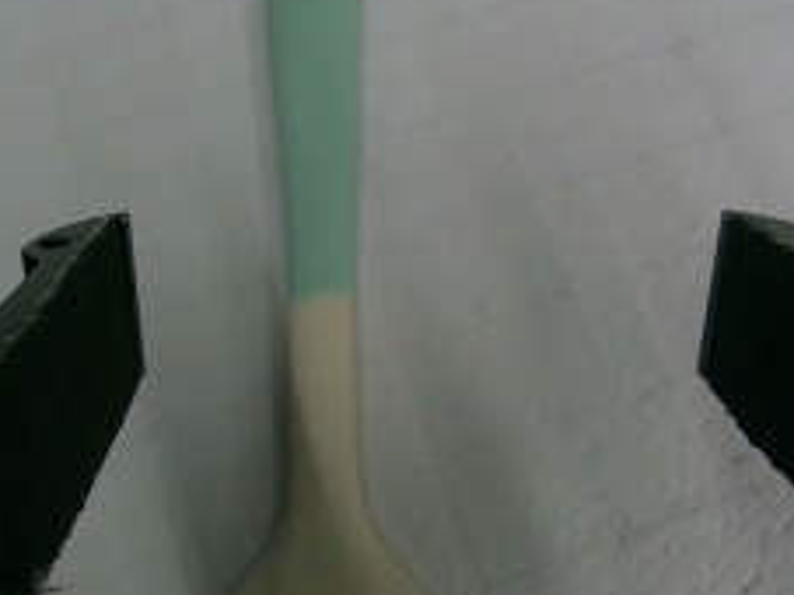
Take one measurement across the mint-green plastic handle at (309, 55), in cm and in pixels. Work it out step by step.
Physical span: about 1.7 cm
Edges: (271, 55), (358, 55)
Span in pixels = 358 - 271 = 87 px
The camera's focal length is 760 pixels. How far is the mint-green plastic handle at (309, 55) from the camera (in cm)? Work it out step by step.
Distance from the camera = focal length * physical span / span in pixels = 760 * 1.7 / 87 = 14.9 cm
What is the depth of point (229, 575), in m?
0.124
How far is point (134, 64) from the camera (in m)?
0.151
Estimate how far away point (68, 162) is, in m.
0.146
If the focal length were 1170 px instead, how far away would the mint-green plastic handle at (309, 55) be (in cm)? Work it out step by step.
Distance from the camera = focal length * physical span / span in pixels = 1170 * 1.7 / 87 = 22.9 cm
